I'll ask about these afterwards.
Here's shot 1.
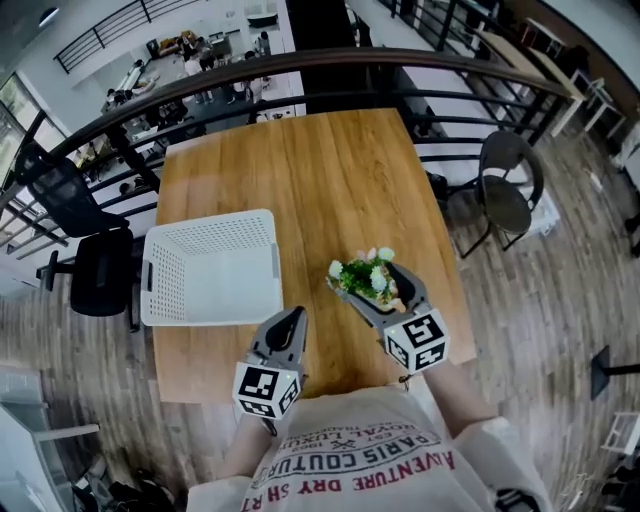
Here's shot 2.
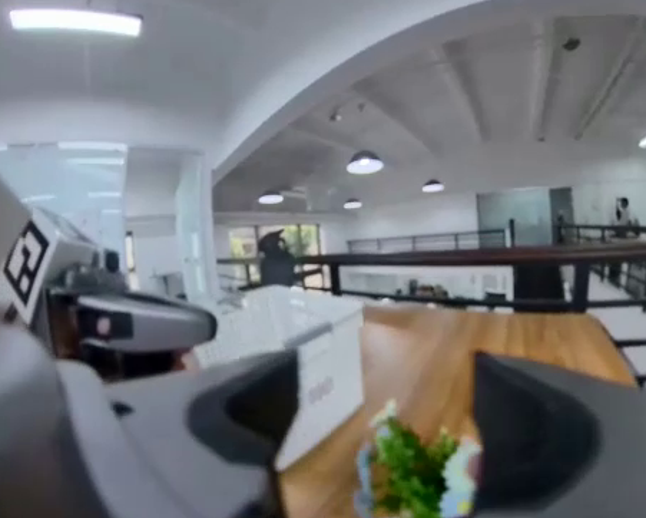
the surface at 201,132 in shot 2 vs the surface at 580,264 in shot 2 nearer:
The surface at 580,264 in shot 2
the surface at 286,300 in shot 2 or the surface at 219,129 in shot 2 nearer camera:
The surface at 286,300 in shot 2
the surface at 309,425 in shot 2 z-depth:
30 centimeters
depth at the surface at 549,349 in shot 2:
34 centimeters
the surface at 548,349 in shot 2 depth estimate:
34 centimeters
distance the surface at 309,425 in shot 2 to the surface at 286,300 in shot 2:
31 centimeters
